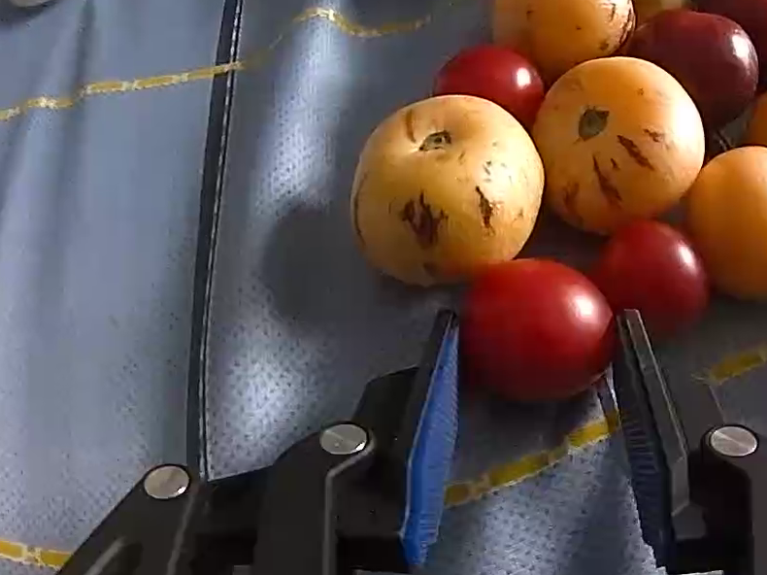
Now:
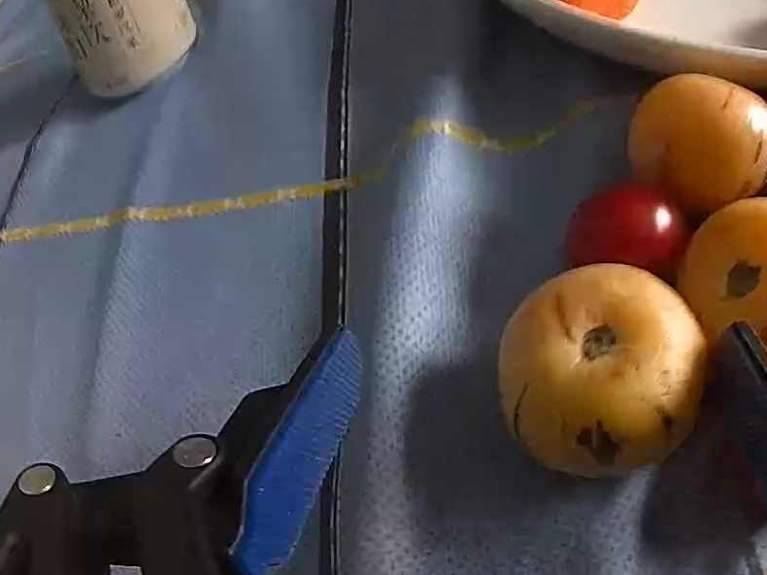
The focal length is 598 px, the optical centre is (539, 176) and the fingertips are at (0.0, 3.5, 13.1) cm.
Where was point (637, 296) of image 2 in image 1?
[478, 111]
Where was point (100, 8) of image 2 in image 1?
out of view
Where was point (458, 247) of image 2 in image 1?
[335, 112]
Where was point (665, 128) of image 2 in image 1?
out of view
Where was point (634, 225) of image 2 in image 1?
[494, 82]
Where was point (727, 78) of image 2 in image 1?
out of view
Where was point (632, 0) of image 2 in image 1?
out of view
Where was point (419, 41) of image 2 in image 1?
out of view
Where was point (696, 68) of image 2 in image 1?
out of view
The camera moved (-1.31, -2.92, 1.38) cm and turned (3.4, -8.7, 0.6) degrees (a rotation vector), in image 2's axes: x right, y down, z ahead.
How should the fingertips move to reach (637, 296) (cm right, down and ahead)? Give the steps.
Match in image 1: (478, 111)
Lens distortion: small
Corrected for the turn = (478, 111) rotated by (-3.4, 8.7, -0.6) degrees = (569, 147)
Disparity in y = 147 - 296 = -149 px
Pixels from centre = 147 - 176 = -29 px
Depth = (focal length * move down - pixels from centre * move ahead) / disparity = (598 * (-2.92) - (-29) * 1.38) / (-149) = (-1746.16 - (-40.02)) / (-149) = -1706.14 / (-149) = 11.5 cm
Right of the camera = (x - centre x) * depth / focal length = (637 - 539) * 11.5 / 598 = 1.9 cm
Down from the camera = (y - centre y) * depth / focal length = (296 - 176) * 11.5 / 598 = 2.3 cm
From the fingertips = (right, down, depth) - fingertips = (1.9, 2.3, 11.5) - (0.0, 3.5, 13.1) = (1.9, -1.2, -1.6) cm
Would closing now pinch that exact spot? maybe
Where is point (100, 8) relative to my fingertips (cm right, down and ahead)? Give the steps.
Match in image 1: out of view, so can't triangulate
Depth by eye: about 19.3 cm
Right of the camera: about -18.4 cm
Down from the camera: about -7.0 cm
From the fingertips = (right, down, depth) - fingertips = (-18.4, -7.0, 19.3) - (0.0, 3.5, 13.1) = (-18.4, -10.5, 6.2) cm
Would closing now pinch that exact spot? no
